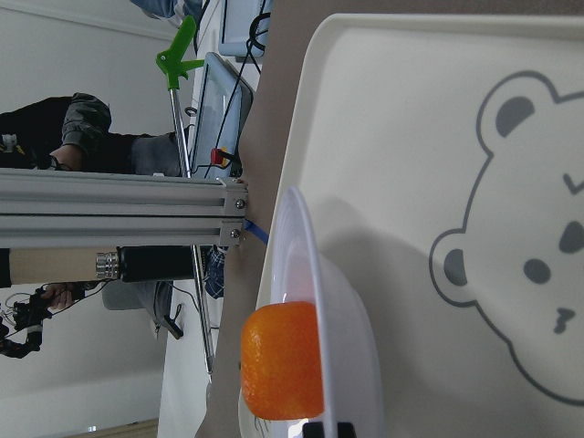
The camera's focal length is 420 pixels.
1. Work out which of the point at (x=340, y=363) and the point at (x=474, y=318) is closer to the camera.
the point at (x=340, y=363)
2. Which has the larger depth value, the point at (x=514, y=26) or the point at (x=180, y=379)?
the point at (x=180, y=379)
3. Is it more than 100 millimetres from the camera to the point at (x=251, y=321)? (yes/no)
yes
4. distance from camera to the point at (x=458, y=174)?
196 millimetres
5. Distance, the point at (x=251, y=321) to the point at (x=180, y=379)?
1065 millimetres
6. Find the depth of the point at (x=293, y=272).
276 millimetres
